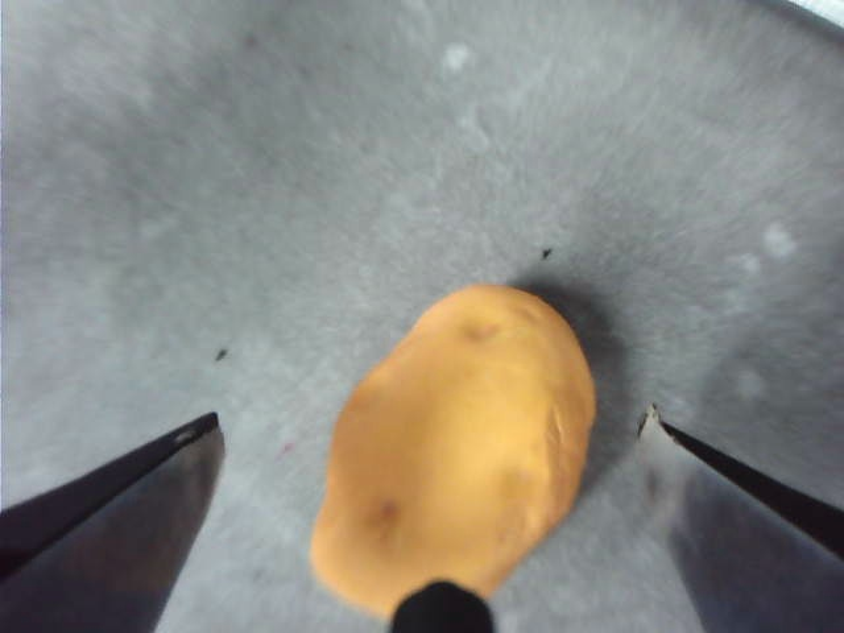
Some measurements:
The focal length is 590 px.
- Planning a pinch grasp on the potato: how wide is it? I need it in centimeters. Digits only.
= 6.1
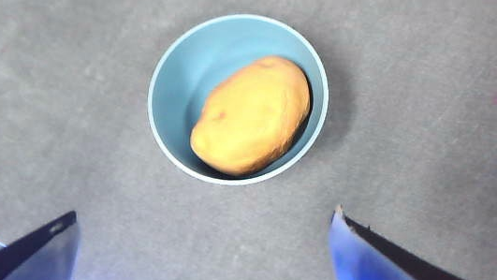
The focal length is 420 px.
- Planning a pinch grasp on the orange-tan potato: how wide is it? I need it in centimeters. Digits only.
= 6.4
